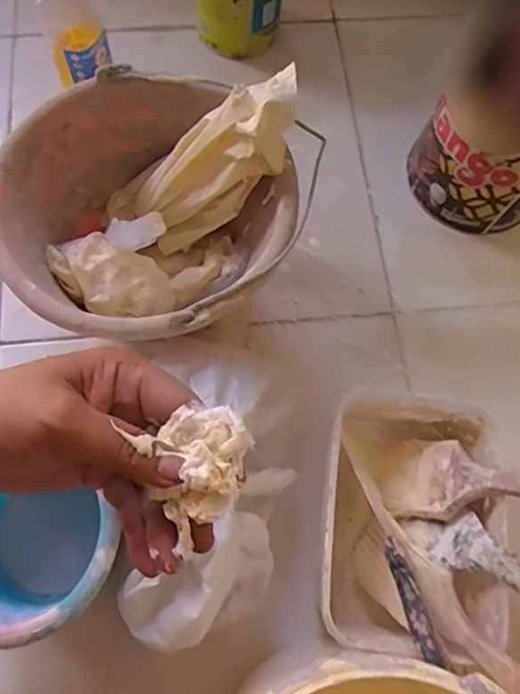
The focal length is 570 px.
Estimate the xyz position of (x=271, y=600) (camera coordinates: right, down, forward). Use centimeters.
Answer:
(0.9, 22.0, 50.5)

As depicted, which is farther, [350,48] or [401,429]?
[350,48]

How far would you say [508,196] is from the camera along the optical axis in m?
0.562

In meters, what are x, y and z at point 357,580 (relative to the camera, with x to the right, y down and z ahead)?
(0.084, 0.202, 0.505)

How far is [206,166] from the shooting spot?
1.542 ft

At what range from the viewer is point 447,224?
633 millimetres

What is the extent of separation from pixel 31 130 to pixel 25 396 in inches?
12.72

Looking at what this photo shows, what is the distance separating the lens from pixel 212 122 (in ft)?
1.458

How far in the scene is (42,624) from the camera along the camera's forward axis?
38.1 cm

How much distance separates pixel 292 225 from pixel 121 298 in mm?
166

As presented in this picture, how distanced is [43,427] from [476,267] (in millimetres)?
528

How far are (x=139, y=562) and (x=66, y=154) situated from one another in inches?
15.44

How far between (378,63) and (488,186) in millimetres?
267

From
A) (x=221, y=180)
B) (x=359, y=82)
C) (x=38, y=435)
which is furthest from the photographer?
(x=359, y=82)

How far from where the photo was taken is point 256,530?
0.436m

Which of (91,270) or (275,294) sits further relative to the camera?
(275,294)

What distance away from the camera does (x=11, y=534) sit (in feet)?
1.718

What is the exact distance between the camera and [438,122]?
557 mm

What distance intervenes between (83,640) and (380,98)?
0.670 m

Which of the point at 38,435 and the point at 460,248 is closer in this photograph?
the point at 38,435

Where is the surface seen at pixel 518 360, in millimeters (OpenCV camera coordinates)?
(263, 13, 593)

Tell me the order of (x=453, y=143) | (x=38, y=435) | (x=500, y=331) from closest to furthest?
1. (x=38, y=435)
2. (x=453, y=143)
3. (x=500, y=331)

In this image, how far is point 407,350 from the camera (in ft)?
1.931
